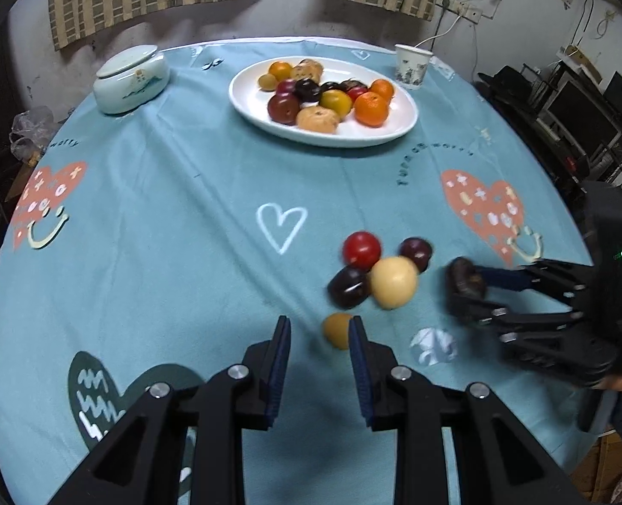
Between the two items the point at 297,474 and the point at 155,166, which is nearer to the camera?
the point at 297,474

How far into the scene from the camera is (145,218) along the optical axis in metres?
0.21

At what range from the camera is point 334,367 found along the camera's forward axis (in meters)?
0.17

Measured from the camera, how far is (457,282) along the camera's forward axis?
0.607 ft

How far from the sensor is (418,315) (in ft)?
0.65

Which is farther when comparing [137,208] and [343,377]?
[137,208]

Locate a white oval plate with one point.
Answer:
(398,128)

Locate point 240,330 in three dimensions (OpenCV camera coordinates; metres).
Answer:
(-0.050, 0.055, 0.176)

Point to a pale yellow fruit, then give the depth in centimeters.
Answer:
(393, 283), 17.9 centimeters

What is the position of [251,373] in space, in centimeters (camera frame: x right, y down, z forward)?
(-1.9, 3.9, 7.7)

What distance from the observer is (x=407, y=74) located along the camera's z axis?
0.38 meters

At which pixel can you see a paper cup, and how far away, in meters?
(411, 66), 0.360 meters

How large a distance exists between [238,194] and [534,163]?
52.1 centimetres

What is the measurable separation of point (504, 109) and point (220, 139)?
123.9cm

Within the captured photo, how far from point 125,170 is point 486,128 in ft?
1.85

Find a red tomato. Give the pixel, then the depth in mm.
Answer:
(362, 249), 195 mm

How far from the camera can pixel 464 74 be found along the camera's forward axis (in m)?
0.93

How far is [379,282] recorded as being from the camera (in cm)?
18.3

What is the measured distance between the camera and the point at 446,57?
33.53 inches

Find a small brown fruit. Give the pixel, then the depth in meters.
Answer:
[338, 330], 0.170 meters

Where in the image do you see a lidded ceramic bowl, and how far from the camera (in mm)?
(131,80), 249 mm

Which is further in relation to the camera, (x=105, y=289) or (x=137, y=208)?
(x=137, y=208)

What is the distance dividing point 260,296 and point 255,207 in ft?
0.27
